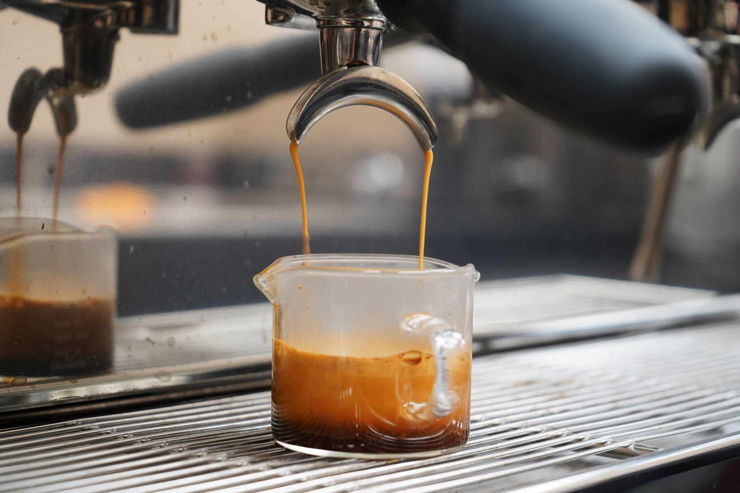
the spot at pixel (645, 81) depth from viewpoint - 27.9 centimetres.
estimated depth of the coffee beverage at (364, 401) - 34.1 centimetres.
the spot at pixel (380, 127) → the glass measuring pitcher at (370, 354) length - 16.8 centimetres.
